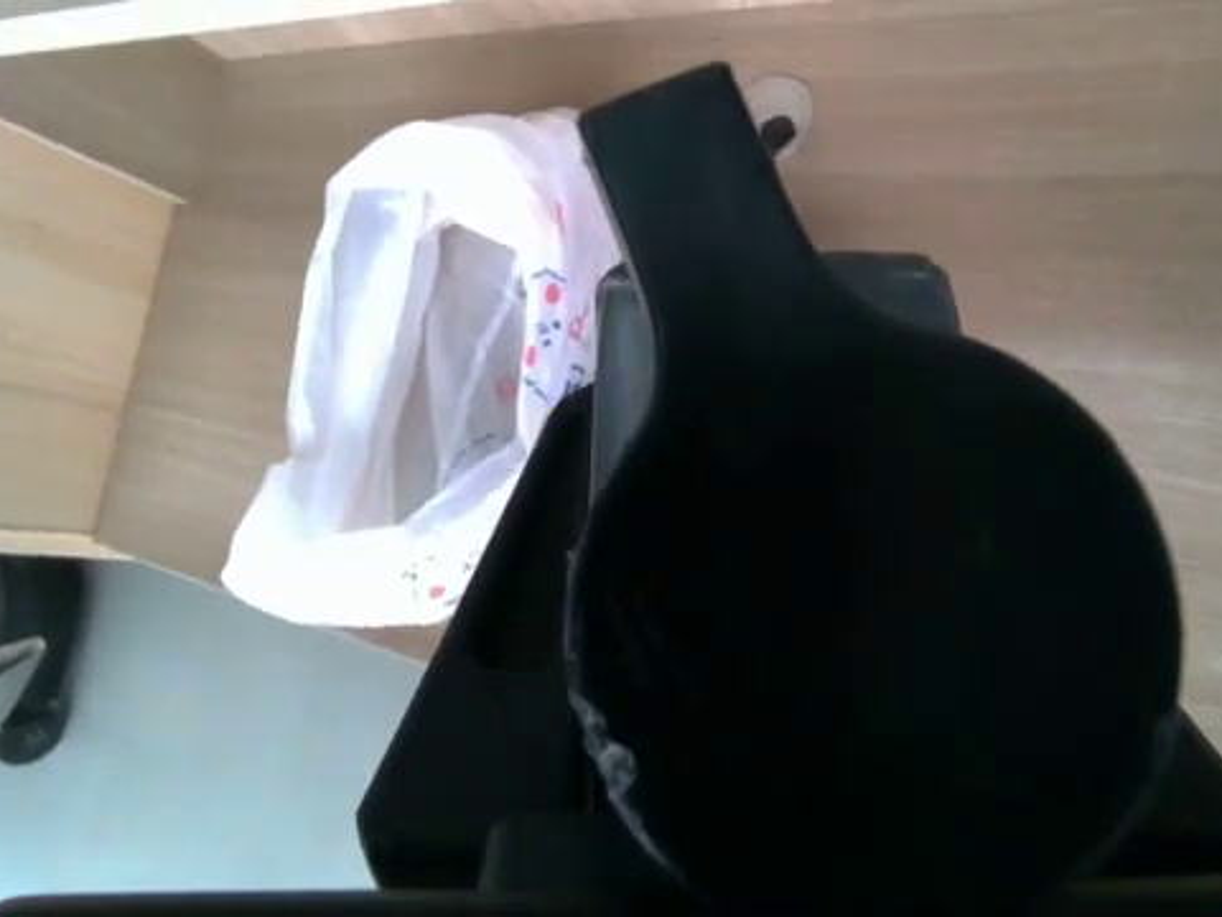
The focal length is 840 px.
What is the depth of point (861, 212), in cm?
49.2
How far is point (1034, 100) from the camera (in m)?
0.46
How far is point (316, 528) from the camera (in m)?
0.56
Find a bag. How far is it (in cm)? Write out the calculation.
Location: (344, 513)
Endpoints: (366, 624), (504, 118)
Size in pixels = sqrt((504 - 366)^2 + (624 - 118)^2) = 524 px
Real size: about 32.4 cm
Distance from the camera = focal length * real size / size in pixels = 840 * 32.4 / 524 = 51.9 cm
